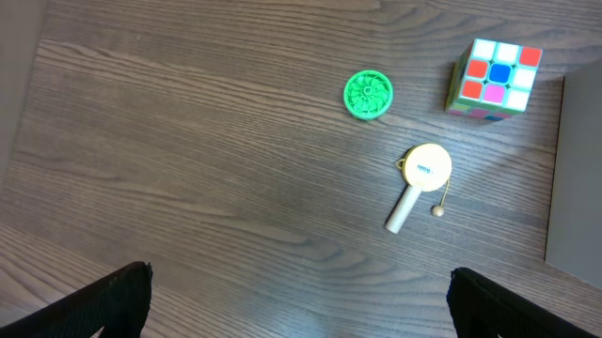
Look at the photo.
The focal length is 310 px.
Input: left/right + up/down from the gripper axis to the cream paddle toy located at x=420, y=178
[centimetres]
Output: 12.3 centimetres right / 7.5 centimetres down
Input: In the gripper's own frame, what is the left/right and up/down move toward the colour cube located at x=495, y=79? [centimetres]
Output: 17.1 centimetres right / 2.6 centimetres up
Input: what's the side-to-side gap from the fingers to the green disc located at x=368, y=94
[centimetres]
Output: 7.0 centimetres right
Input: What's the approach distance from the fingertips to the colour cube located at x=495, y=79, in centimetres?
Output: 20.5 centimetres
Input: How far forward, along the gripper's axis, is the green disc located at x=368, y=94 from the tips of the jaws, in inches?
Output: 10.0 inches
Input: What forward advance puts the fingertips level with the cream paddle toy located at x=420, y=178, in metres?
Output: 0.209 metres
